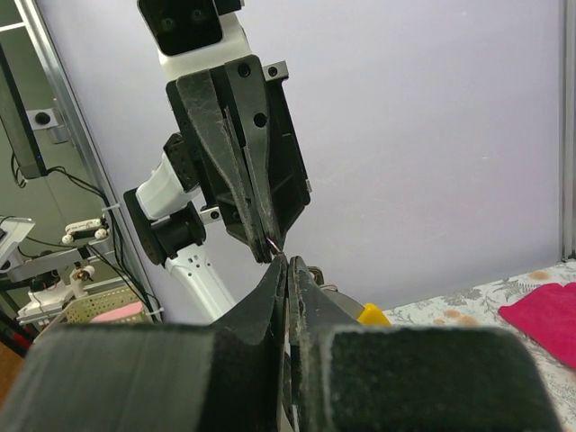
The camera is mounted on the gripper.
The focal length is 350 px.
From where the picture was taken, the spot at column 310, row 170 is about 77 cm away.
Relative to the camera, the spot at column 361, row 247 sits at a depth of 84 cm.
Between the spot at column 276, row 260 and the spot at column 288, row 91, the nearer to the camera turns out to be the spot at column 276, row 260.
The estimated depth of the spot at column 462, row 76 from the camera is 74 cm.
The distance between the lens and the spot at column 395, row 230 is 83 cm.
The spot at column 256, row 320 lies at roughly 8 cm from the camera.
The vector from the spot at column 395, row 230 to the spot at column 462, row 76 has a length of 36 cm.
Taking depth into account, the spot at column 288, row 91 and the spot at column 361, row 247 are 39 cm apart.
